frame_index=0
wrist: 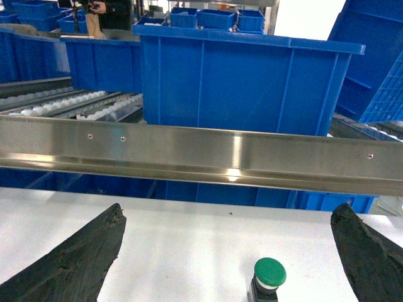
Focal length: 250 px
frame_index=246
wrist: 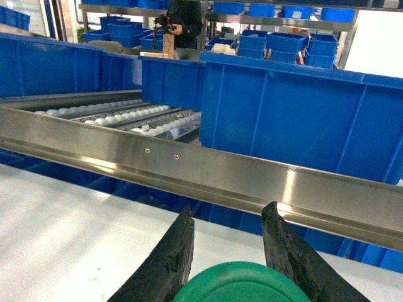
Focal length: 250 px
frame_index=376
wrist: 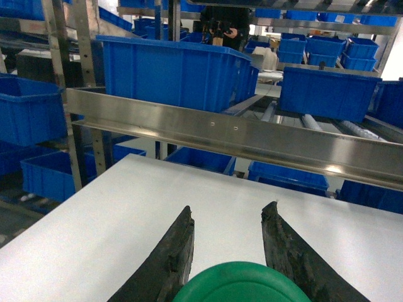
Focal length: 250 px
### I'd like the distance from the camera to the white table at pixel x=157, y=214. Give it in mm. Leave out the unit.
533

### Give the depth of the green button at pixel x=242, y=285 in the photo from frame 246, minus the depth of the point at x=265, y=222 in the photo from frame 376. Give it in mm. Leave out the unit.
-28

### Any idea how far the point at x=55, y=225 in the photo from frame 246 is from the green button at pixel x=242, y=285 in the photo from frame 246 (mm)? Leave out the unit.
518

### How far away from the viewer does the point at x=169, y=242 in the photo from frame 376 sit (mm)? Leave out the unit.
76

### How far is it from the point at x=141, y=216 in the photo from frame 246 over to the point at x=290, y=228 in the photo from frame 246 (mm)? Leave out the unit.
474

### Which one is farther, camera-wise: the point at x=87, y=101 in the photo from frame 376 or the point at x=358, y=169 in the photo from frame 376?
point at x=87, y=101 in the photo from frame 376

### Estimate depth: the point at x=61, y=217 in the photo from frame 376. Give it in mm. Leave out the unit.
501

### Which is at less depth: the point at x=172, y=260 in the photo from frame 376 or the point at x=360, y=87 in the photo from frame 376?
point at x=172, y=260 in the photo from frame 376

